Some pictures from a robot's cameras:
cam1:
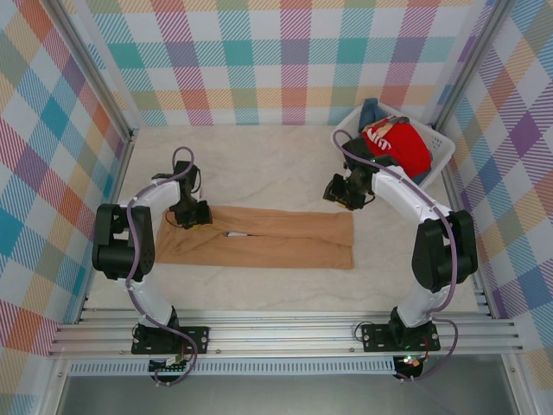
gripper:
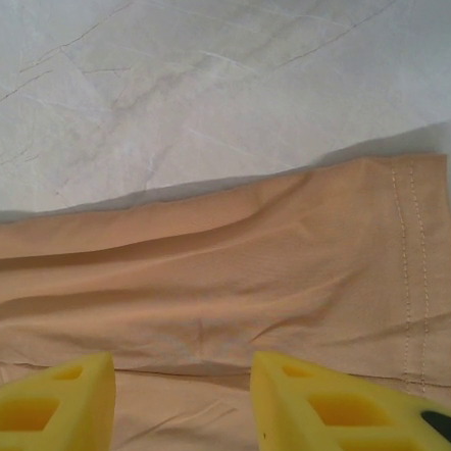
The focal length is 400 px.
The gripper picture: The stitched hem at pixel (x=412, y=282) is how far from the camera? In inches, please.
6.7 inches
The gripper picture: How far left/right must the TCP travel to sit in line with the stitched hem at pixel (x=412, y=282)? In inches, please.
3.9 inches right
